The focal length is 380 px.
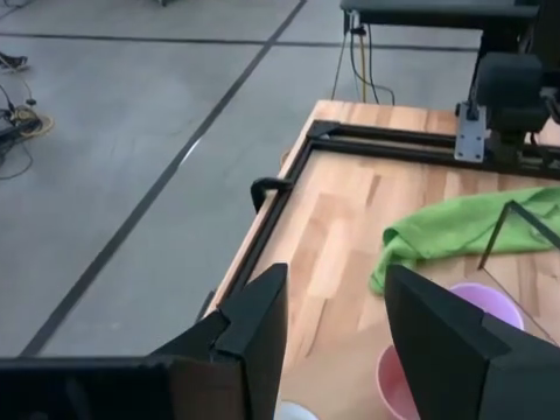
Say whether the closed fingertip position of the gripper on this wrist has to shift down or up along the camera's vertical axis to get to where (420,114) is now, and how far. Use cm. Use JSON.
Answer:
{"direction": "up", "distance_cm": 23.4}

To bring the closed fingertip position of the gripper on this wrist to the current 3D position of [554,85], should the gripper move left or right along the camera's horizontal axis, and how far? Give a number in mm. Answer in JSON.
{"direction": "right", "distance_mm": 177}

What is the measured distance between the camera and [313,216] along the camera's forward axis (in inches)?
26.86

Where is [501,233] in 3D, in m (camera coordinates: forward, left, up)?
(0.571, -0.348, -0.038)

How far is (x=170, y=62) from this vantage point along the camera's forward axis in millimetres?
3401

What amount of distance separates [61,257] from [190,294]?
0.793 m

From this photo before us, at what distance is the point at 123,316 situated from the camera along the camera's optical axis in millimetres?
1664

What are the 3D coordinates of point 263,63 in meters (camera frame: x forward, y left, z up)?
(3.100, 0.134, 1.193)

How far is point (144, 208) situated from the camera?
83.97 inches

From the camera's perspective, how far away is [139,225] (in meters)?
2.044

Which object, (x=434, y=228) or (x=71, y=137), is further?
(x=71, y=137)

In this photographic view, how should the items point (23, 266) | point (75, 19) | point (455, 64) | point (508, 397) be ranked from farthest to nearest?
point (75, 19), point (455, 64), point (23, 266), point (508, 397)

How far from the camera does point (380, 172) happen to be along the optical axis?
28.66 inches

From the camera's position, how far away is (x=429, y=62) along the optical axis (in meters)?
2.622

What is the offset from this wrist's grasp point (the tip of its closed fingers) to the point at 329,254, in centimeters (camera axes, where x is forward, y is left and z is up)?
(51.1, -6.5, -5.4)

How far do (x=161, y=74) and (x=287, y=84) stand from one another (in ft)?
3.851

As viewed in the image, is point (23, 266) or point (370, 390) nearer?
point (370, 390)

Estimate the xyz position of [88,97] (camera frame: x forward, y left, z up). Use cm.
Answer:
(316.8, 155.9, 91.7)

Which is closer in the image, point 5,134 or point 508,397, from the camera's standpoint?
point 508,397

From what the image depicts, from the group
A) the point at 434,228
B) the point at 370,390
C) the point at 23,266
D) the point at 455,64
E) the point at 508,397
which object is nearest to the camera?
the point at 508,397

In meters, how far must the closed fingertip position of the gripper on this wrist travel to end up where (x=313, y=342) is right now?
0.447

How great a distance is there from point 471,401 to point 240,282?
55.7cm

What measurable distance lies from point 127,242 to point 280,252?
1.549m

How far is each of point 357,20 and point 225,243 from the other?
1.161 m

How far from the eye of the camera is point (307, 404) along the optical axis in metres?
0.430

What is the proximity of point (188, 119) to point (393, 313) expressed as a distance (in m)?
2.755

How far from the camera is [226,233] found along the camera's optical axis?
1887mm
